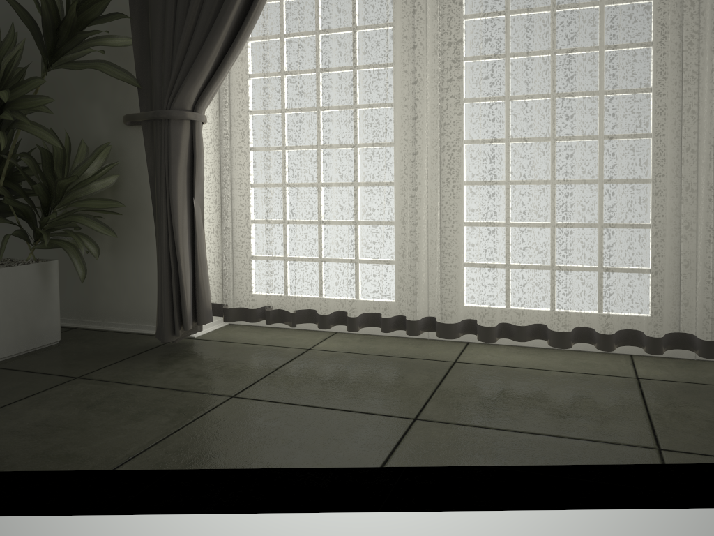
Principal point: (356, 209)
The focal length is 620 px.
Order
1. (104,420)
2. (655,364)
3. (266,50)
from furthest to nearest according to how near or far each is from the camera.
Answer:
(266,50) → (655,364) → (104,420)

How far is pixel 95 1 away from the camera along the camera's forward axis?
2309 millimetres

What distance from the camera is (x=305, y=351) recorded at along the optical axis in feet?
7.99

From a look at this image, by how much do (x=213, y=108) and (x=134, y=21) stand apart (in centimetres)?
46

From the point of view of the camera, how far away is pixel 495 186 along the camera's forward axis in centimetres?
213

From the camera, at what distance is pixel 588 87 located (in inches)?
82.9

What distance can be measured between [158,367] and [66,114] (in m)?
1.38

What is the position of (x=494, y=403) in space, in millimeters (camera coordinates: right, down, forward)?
(411, 577, 1839)

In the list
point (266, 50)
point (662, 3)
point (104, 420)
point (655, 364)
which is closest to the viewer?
point (104, 420)

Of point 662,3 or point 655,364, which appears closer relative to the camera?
point 662,3

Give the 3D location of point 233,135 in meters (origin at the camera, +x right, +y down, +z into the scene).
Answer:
(-0.50, -0.30, 2.52)

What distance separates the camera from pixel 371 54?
2.36m

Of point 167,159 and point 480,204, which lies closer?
point 480,204

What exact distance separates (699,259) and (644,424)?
62 cm

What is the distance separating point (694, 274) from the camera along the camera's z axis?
2010 millimetres

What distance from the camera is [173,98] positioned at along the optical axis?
232 cm

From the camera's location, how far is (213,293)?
2.65m

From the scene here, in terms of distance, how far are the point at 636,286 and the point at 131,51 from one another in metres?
2.29

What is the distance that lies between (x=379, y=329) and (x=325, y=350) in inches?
12.7

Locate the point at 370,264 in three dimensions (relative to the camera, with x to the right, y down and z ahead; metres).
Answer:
(0.05, 0.21, 2.40)

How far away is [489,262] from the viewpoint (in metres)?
2.15

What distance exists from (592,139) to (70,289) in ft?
7.91
